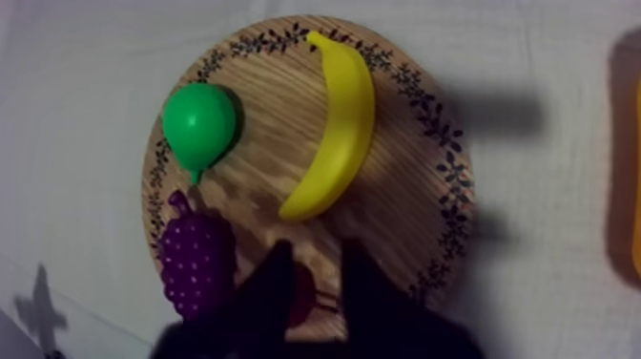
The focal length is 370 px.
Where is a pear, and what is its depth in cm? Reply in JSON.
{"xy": [199, 119], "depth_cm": 26.9}
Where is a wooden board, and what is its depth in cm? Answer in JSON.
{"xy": [258, 106], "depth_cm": 31.1}
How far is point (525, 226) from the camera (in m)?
0.249
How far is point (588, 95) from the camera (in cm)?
23.3
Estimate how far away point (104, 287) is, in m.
0.381
